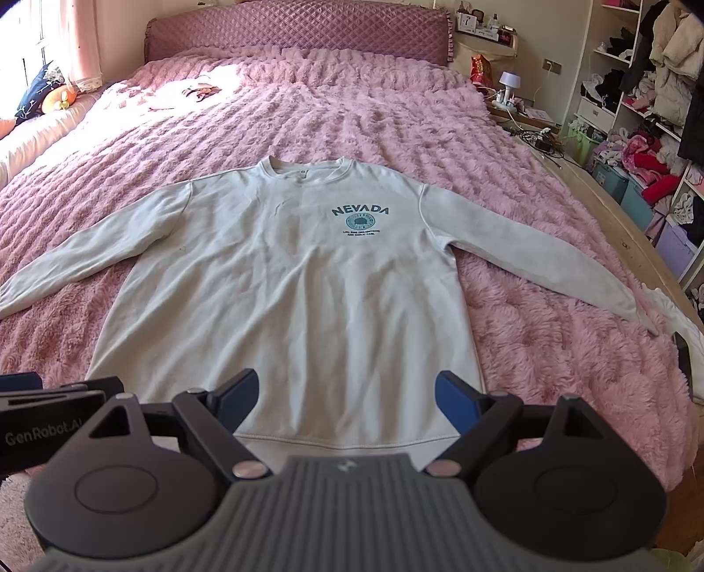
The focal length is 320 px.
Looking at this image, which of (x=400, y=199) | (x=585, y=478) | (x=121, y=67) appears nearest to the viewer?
(x=585, y=478)

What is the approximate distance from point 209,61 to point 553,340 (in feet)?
6.621

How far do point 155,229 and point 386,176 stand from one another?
1.503 ft

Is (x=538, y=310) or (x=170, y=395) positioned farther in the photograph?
(x=538, y=310)

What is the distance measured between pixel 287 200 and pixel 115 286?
1.084ft

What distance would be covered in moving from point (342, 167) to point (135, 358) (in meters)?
0.539

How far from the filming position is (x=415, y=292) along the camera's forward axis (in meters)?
0.434

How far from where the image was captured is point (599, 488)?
4.1 cm

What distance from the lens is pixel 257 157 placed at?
704mm

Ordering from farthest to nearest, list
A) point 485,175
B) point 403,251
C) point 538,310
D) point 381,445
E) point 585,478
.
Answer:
point 485,175
point 403,251
point 538,310
point 381,445
point 585,478

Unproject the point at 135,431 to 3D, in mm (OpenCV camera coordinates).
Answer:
(-50, 32, 62)

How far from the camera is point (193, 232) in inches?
19.59

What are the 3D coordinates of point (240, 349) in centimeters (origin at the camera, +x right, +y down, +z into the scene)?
(-12.0, 6.0, 35.9)

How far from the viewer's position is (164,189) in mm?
581

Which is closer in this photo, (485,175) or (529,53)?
(485,175)

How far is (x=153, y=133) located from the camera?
2.828 ft

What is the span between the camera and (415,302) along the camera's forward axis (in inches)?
16.61

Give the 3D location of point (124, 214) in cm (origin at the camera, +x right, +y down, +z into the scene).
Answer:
(-43.5, -16.0, 52.7)

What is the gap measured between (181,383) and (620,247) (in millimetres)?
1062

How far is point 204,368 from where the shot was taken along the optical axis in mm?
342

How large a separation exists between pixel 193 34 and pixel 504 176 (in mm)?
2065

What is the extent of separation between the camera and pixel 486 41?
1.478 m

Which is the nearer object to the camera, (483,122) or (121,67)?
(483,122)
